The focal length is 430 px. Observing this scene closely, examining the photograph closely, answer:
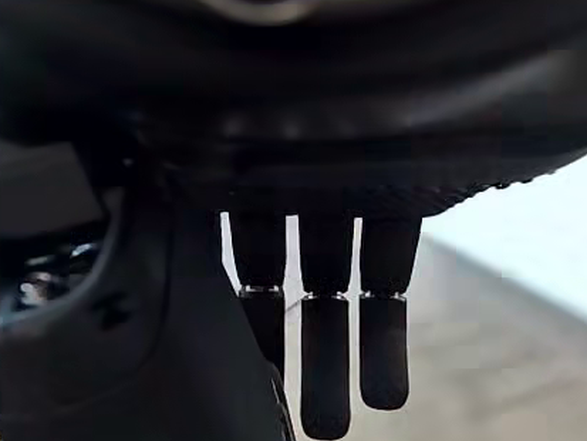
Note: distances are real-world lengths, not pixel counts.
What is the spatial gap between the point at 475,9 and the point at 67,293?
0.187ft

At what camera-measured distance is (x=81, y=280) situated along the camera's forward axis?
5.5cm

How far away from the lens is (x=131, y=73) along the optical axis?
0.163 feet

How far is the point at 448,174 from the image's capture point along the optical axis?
62 mm

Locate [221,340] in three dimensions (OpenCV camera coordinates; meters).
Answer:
(-0.012, 0.020, 0.069)

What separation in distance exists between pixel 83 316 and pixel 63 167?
0.059ft

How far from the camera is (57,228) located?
2.19 inches

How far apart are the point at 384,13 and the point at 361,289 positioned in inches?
4.32

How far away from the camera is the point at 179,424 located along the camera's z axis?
63 millimetres

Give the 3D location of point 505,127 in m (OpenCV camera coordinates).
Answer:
(0.028, -0.012, 0.057)

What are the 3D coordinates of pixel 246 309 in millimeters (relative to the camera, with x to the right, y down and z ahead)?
(-15, 28, 131)

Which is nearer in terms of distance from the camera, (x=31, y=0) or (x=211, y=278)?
(x=31, y=0)

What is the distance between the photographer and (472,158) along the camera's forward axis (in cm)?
6.1

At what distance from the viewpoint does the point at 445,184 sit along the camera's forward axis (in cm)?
6.4

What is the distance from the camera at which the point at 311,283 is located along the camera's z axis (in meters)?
0.140

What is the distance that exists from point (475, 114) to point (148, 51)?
0.039 meters

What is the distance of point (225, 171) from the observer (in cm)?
6.0

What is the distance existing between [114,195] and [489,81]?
0.049 m

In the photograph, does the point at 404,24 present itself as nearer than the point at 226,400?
Yes

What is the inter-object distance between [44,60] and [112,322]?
0.030 metres
